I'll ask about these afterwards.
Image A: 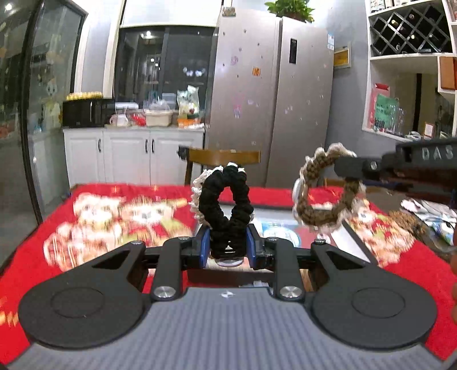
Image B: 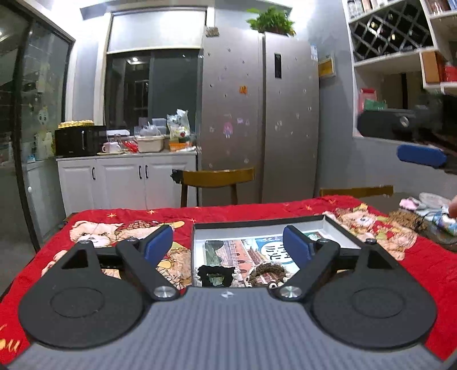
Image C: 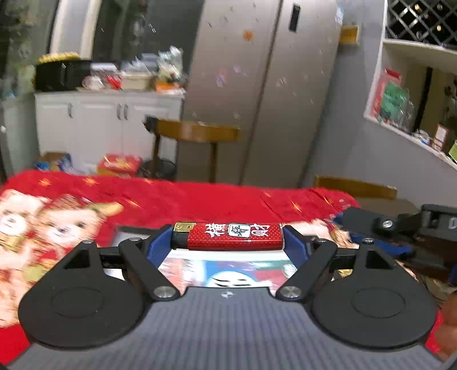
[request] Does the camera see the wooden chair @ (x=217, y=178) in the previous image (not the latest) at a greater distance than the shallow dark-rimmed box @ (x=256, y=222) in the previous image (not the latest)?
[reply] yes
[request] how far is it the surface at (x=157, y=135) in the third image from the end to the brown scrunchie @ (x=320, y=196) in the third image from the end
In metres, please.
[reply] From the surface at (x=157, y=135) in the third image from the end to the brown scrunchie @ (x=320, y=196) in the third image from the end it is 1.45 meters.
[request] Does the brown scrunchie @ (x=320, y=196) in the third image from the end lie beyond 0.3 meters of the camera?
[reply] yes
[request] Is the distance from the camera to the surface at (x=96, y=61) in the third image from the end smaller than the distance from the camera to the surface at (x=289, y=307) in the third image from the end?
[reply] no
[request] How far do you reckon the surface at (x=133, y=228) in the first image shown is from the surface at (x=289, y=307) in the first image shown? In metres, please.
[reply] The distance of the surface at (x=133, y=228) in the first image shown from the surface at (x=289, y=307) in the first image shown is about 0.41 meters.
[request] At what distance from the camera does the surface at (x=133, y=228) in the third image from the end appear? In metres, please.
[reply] The camera is separated from the surface at (x=133, y=228) in the third image from the end by 0.40 meters.
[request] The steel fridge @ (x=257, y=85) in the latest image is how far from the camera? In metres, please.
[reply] The steel fridge @ (x=257, y=85) in the latest image appears at a camera distance of 1.18 meters.
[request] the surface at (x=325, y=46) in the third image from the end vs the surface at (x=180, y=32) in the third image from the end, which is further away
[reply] Between the surface at (x=325, y=46) in the third image from the end and the surface at (x=180, y=32) in the third image from the end, the more distant from the lens is the surface at (x=180, y=32) in the third image from the end.
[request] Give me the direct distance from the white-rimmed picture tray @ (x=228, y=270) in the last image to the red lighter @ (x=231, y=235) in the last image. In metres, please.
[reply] Taking depth into account, the white-rimmed picture tray @ (x=228, y=270) in the last image and the red lighter @ (x=231, y=235) in the last image are 0.17 meters apart.
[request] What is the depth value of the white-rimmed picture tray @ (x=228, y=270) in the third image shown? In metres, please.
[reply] The white-rimmed picture tray @ (x=228, y=270) in the third image shown is at a depth of 0.28 meters.
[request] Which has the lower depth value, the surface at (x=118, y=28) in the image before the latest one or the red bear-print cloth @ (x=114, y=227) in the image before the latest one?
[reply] Of the surface at (x=118, y=28) in the image before the latest one and the red bear-print cloth @ (x=114, y=227) in the image before the latest one, the lower depth value goes to the red bear-print cloth @ (x=114, y=227) in the image before the latest one.
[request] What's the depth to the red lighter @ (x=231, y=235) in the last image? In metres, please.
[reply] The camera depth at the red lighter @ (x=231, y=235) in the last image is 0.14 meters.
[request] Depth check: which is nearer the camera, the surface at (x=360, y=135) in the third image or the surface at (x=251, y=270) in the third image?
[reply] Out of the surface at (x=360, y=135) in the third image and the surface at (x=251, y=270) in the third image, closest to the camera is the surface at (x=251, y=270) in the third image.
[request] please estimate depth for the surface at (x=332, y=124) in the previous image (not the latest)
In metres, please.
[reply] Measured from the camera, the surface at (x=332, y=124) in the previous image (not the latest) is 1.47 meters away.
